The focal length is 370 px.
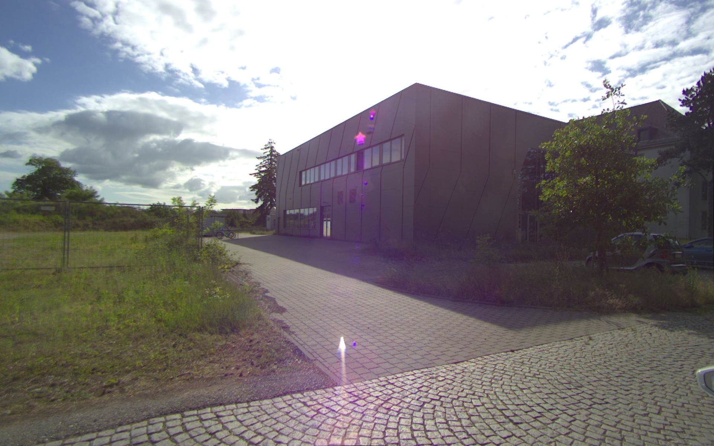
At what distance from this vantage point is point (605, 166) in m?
10.1

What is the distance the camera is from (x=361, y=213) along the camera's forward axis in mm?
28235

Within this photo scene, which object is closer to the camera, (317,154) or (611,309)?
(611,309)

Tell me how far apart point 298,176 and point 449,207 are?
70.8 ft

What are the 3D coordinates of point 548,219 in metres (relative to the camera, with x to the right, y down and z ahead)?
(5.92, -0.18, 11.50)

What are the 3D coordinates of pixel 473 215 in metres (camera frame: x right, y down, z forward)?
(7.94, -0.66, 25.64)

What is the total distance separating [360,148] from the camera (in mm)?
30046

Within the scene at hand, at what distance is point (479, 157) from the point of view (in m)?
25.9

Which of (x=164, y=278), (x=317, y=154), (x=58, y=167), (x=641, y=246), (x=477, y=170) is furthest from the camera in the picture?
(x=58, y=167)

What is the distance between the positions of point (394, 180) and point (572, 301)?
1785cm

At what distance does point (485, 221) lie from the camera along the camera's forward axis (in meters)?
26.0

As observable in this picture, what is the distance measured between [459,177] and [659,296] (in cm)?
1742

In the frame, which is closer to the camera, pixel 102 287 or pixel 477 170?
pixel 102 287

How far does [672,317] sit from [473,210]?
19.4 metres

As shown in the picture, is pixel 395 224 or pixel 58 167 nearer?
pixel 395 224

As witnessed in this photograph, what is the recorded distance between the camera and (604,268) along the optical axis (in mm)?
10870

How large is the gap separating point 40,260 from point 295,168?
32.6m

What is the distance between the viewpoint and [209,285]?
713 centimetres

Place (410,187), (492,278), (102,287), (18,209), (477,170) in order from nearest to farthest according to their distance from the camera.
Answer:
1. (102,287)
2. (492,278)
3. (410,187)
4. (477,170)
5. (18,209)

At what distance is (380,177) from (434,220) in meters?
5.05

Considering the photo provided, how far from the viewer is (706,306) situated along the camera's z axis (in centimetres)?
778

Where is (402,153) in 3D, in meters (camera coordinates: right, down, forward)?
(2.74, -4.48, 23.59)

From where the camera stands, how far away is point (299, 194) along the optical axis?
40.5 metres
